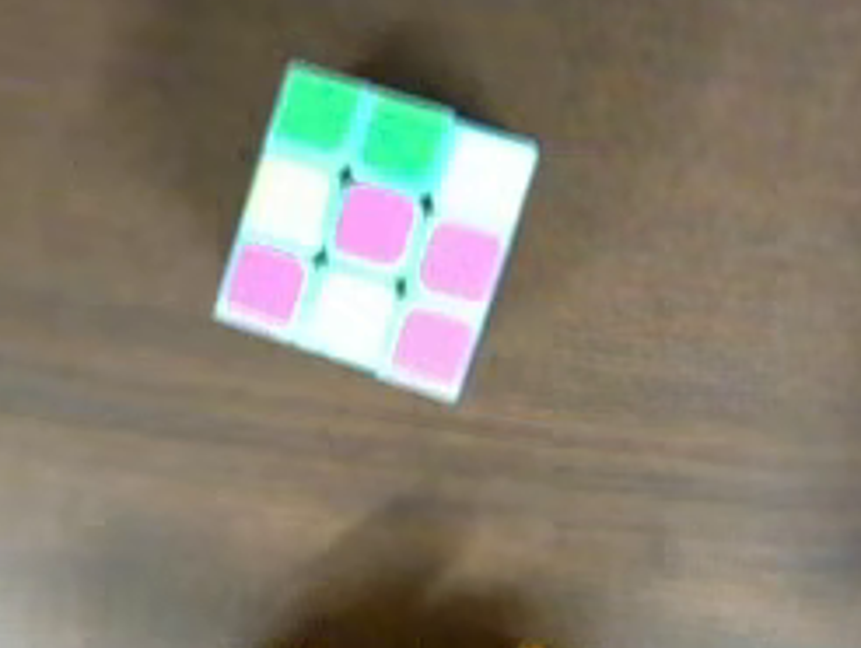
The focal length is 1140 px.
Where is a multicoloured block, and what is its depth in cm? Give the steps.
Pixel: (386, 183)
Endpoints: (332, 359), (419, 100)
Span in pixels = √((419 - 332)² + (359 - 100)²) = 273 px
Physical span ≈ 5.8 cm
Distance = focal length · physical span / span in pixels = 1140 · 5.8 / 273 = 24.2 cm
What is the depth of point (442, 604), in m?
0.309
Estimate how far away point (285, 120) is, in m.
0.242
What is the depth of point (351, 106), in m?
0.239
